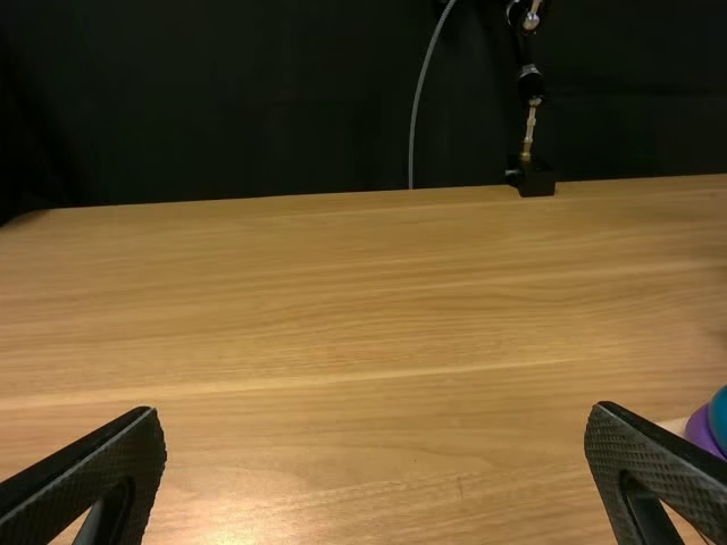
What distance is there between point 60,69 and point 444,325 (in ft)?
2.000

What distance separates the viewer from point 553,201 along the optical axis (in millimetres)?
569

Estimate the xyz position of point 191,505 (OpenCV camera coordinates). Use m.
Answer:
(-0.093, 0.125, 0.232)

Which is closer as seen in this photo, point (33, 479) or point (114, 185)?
point (33, 479)

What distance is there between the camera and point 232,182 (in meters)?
0.684

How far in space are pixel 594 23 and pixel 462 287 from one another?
488 mm

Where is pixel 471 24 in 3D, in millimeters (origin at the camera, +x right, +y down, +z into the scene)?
(141, -332, 595)

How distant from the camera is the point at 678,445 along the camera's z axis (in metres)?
0.066

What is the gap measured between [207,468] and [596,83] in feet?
2.358

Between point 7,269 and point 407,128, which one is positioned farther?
point 407,128

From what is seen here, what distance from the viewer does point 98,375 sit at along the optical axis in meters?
0.317

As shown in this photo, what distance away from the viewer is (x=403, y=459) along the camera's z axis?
0.254 m

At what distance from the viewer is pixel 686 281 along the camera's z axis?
0.404m

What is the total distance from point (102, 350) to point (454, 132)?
1.771 ft

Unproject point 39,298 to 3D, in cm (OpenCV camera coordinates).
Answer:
(-30.1, 2.6, 40.4)

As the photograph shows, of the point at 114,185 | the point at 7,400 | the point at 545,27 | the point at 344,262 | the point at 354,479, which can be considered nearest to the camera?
the point at 354,479

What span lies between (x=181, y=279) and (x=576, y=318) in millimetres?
357

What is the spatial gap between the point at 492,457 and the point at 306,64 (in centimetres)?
54.9

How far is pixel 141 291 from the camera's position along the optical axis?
412mm

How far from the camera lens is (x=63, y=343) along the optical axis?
1.145 feet

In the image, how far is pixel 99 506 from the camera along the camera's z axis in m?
0.064

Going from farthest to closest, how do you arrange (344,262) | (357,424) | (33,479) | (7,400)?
1. (344,262)
2. (7,400)
3. (357,424)
4. (33,479)

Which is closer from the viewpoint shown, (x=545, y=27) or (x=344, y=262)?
(x=344, y=262)
